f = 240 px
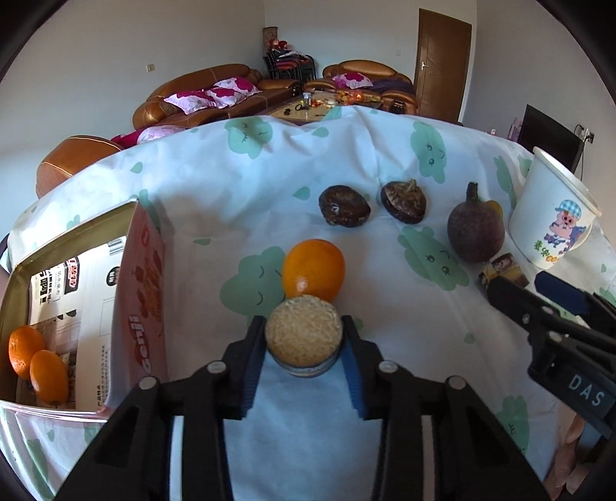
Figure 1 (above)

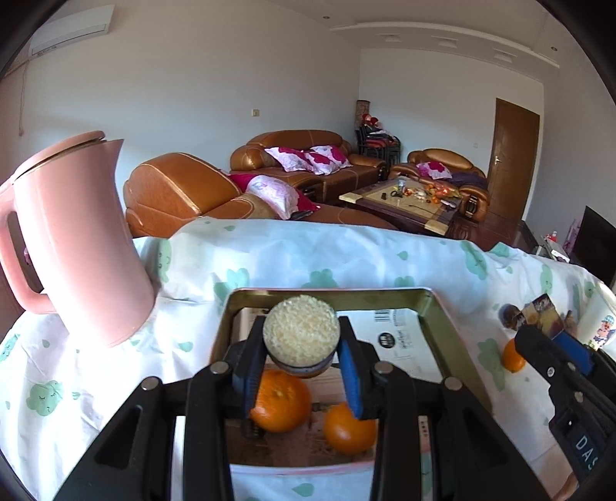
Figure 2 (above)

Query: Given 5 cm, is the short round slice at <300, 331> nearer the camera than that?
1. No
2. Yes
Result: 1
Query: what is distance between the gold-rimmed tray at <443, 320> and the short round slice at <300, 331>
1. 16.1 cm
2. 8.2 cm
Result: 1
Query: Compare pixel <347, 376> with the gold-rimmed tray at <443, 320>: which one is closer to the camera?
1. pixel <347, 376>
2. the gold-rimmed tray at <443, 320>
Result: 1
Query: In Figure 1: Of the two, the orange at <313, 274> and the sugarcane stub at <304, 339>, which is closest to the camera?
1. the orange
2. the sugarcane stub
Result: 2
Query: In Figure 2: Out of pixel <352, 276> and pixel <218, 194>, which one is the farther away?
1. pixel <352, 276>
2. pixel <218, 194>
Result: 2
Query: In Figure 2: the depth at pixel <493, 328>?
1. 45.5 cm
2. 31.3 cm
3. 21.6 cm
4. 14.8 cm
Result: 3
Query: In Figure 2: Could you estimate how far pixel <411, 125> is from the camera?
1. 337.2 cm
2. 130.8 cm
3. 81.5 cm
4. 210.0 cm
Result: 1
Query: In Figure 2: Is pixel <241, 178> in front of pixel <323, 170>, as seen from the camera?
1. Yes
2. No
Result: 1
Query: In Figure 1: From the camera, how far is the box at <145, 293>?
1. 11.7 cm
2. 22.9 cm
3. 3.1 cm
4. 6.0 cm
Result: 1
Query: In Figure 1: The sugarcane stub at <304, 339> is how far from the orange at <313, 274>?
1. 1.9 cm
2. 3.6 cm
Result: 2
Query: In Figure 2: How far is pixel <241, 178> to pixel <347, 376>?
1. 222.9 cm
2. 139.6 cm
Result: 2
